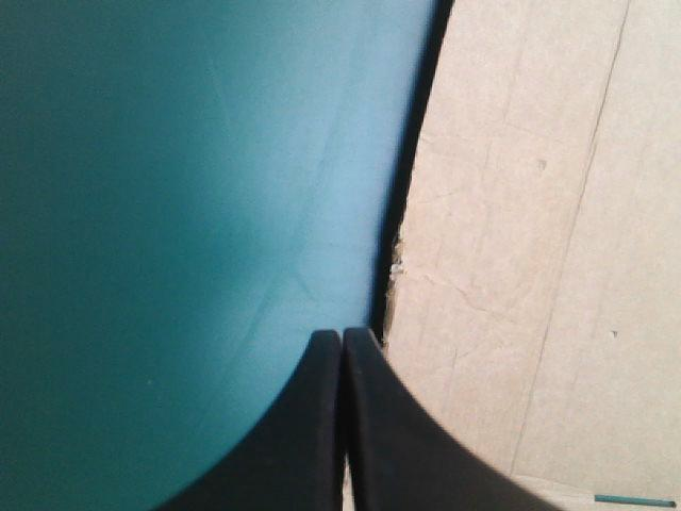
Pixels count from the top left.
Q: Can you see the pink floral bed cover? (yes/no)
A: No
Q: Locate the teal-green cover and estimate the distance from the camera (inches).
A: <161, 213>, 8.9 inches
